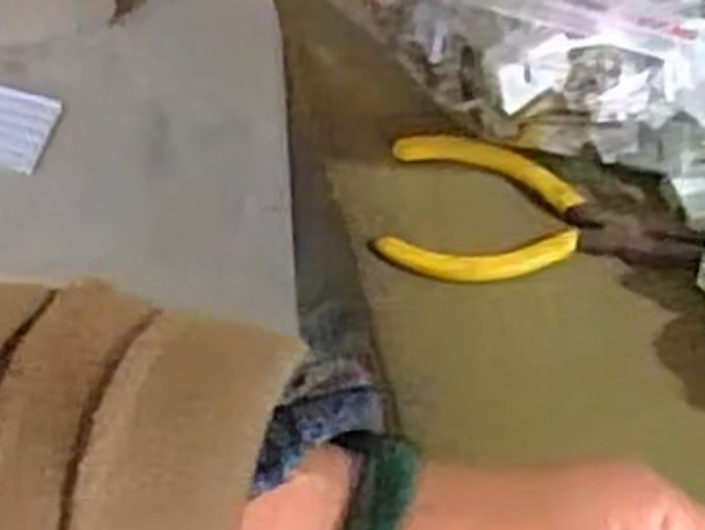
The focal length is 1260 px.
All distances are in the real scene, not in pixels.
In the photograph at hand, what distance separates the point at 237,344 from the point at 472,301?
156 millimetres

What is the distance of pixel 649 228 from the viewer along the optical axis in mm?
443

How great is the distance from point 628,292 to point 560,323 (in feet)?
0.088

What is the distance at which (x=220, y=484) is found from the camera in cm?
28.4

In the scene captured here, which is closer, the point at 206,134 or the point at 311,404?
the point at 311,404

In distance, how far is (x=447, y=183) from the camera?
1.512ft

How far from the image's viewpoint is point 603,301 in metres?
0.439

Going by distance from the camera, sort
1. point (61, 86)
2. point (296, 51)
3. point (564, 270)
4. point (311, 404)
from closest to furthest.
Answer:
point (311, 404) → point (564, 270) → point (296, 51) → point (61, 86)

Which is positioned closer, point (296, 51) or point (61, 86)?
point (296, 51)

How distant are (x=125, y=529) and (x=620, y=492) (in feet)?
0.398

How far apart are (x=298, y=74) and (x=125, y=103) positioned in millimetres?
929

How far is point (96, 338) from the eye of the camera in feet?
1.006

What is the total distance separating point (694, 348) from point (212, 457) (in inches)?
8.04

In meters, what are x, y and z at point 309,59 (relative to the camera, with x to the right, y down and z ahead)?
(-0.016, -0.080, 0.498)

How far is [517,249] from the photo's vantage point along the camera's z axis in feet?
1.444

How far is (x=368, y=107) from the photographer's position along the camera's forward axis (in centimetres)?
47.5

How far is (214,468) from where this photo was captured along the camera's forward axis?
0.932 feet

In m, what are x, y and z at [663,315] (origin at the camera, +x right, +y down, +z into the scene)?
(0.109, 0.018, 0.435)

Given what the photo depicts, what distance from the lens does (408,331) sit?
442mm

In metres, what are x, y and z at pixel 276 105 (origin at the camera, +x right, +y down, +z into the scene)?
(-0.083, -0.176, 1.425)

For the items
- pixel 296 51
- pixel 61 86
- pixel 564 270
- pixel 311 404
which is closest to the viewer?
pixel 311 404

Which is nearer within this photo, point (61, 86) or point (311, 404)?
point (311, 404)
